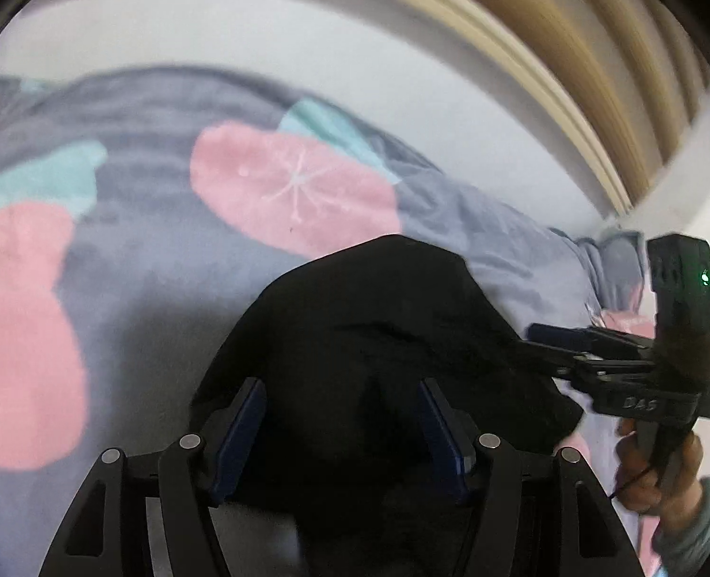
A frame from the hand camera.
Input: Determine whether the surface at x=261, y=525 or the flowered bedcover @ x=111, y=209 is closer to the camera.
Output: The surface at x=261, y=525
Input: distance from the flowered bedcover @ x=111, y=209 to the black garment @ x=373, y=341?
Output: Approx. 8.1 inches
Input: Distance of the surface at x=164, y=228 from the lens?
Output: Approx. 6.7 inches
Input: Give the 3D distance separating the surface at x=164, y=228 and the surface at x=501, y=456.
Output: Approx. 8.7 inches
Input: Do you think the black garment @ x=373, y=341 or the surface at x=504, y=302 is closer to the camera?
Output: The black garment @ x=373, y=341
